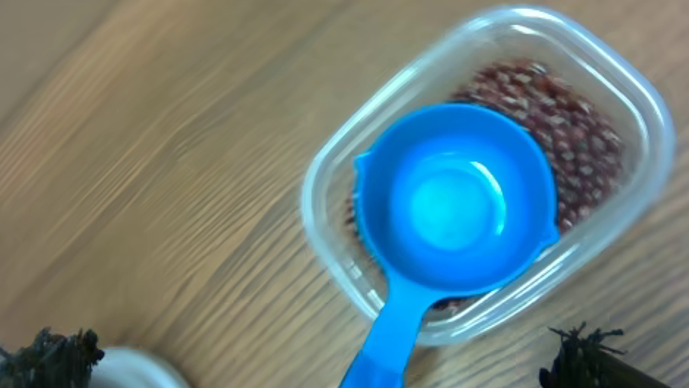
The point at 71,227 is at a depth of 0.39 metres.
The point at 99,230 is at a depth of 0.38 metres.
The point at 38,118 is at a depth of 0.42 metres.
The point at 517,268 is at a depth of 0.21 metres.
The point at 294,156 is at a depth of 0.33 metres.
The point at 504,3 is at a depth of 0.30 metres.
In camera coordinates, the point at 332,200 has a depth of 0.24 metres.
